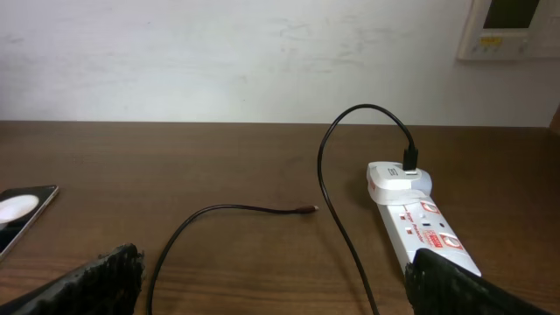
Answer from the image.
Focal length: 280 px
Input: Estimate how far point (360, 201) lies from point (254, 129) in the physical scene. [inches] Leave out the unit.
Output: 11.5
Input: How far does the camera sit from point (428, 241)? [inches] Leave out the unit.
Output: 11.5
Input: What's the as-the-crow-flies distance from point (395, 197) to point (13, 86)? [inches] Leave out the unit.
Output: 31.0
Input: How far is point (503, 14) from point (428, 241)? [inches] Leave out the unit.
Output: 17.9
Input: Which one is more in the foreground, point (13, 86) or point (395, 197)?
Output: point (395, 197)
